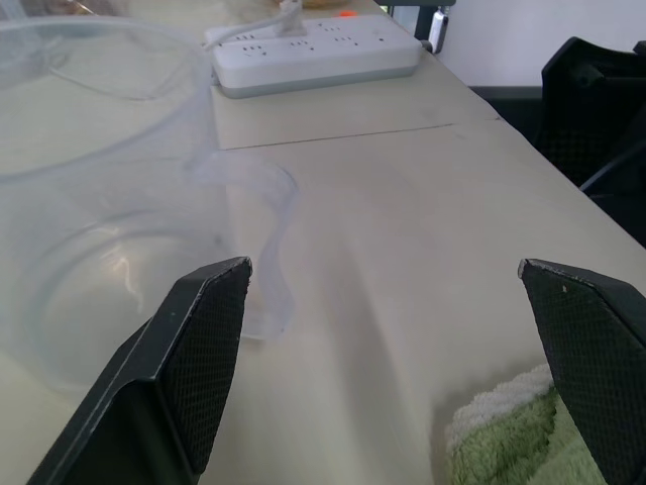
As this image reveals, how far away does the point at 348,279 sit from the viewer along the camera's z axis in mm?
200

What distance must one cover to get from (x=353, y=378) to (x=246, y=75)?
0.840 feet

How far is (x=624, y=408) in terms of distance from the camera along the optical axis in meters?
0.064

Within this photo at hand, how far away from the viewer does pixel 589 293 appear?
72 millimetres

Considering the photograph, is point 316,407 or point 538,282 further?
point 316,407

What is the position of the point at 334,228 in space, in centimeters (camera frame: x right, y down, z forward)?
(1.0, -0.7, 22.3)

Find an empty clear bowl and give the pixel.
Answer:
(91, 253)

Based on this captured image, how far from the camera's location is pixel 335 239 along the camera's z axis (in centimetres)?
21.8

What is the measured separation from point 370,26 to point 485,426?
36.8cm

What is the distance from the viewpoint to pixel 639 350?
2.39 inches

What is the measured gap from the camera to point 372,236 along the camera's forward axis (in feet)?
0.724

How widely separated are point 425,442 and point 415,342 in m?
0.043

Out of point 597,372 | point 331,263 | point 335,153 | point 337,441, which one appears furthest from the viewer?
point 335,153

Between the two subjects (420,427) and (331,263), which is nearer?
(420,427)

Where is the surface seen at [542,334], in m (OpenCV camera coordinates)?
(0.052, 0.022, 0.091)

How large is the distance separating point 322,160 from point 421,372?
0.161 metres

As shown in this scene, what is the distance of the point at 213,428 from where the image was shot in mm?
73

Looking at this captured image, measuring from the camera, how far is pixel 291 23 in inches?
14.14
